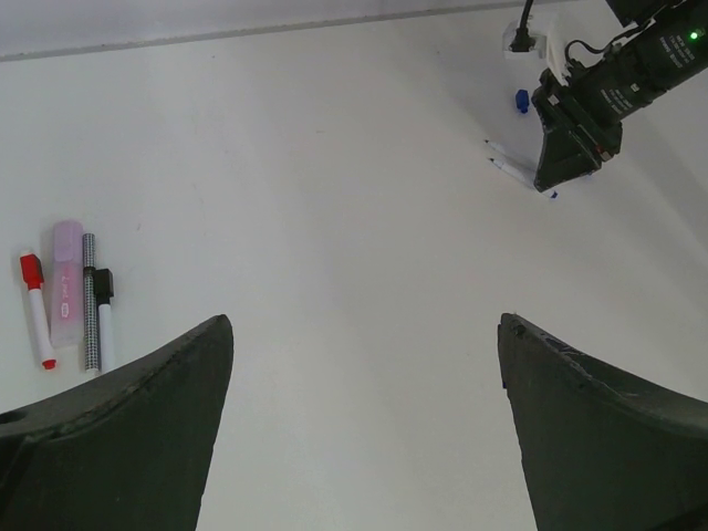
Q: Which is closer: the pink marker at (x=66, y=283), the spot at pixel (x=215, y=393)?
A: The spot at pixel (x=215, y=393).
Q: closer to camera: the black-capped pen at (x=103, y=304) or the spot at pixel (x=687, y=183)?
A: The black-capped pen at (x=103, y=304).
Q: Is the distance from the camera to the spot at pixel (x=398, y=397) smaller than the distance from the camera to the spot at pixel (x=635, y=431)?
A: No.
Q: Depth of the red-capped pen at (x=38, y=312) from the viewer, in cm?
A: 40.1 cm.
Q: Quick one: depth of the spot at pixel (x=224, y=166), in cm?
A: 50.1 cm.
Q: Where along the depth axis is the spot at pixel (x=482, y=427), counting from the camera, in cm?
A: 40.8 cm.
